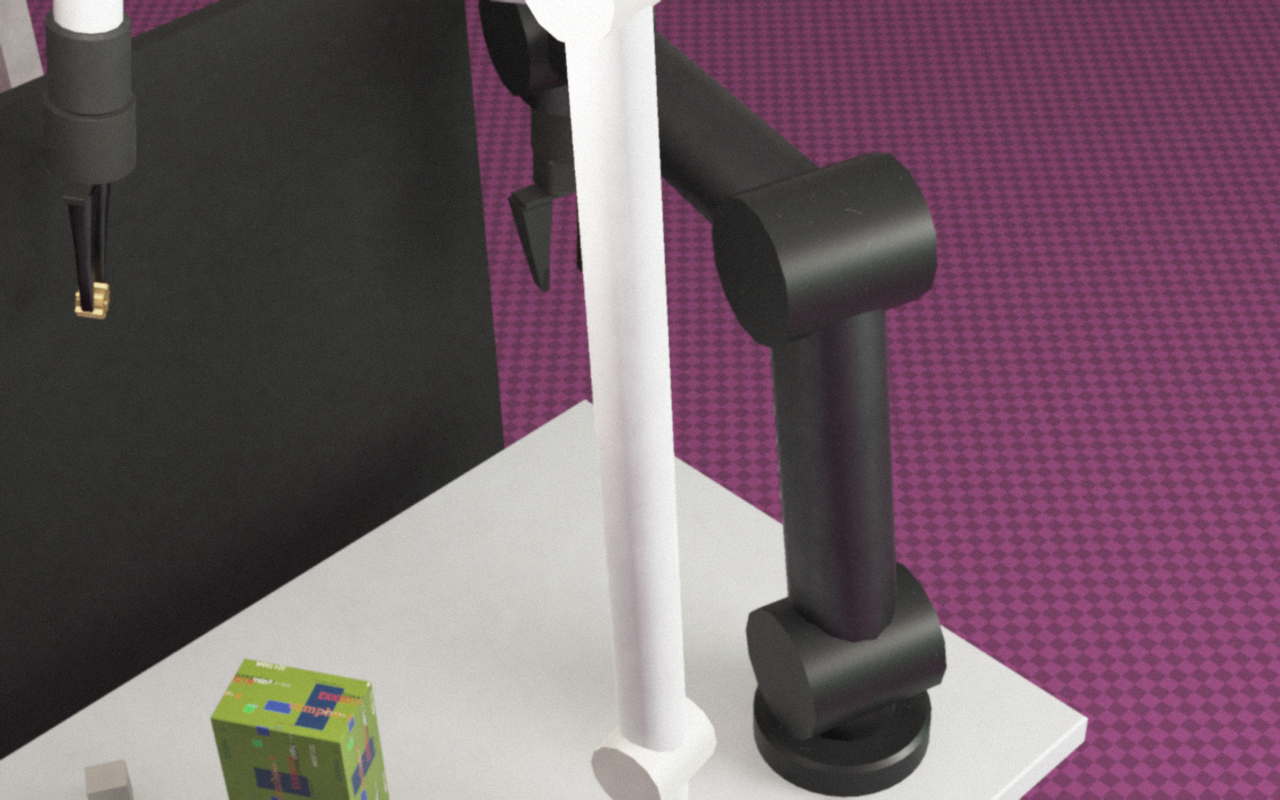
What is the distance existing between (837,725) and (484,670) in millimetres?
316

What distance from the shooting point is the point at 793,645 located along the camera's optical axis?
4.967ft

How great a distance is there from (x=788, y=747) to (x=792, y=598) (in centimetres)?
12.6

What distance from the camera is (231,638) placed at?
173.6 cm

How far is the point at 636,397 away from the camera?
123.3 centimetres

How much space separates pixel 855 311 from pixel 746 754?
1.374ft

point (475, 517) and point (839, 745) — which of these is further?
point (475, 517)

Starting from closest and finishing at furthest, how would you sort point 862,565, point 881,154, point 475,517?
1. point 881,154
2. point 862,565
3. point 475,517

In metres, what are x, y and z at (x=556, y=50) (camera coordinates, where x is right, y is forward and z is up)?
(-0.067, 1.658, 0.280)

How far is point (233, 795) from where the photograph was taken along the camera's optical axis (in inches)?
58.92

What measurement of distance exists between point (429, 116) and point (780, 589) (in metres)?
0.529

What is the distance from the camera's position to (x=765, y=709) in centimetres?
161.0

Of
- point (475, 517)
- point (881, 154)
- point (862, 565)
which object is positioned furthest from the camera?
point (475, 517)

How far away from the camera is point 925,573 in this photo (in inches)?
116.27

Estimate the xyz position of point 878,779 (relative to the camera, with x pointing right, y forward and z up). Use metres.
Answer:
(0.181, 1.572, -0.288)

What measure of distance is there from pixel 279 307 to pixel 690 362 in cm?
156.7

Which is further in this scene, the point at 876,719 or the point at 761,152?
the point at 876,719

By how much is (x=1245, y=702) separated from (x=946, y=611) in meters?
0.416

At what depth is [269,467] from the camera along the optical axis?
75.57 inches

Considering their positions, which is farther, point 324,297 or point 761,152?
point 324,297

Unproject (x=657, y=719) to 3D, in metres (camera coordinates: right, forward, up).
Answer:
(0.012, 1.403, -0.217)

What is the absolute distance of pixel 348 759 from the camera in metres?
1.447

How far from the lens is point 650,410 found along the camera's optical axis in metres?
1.243
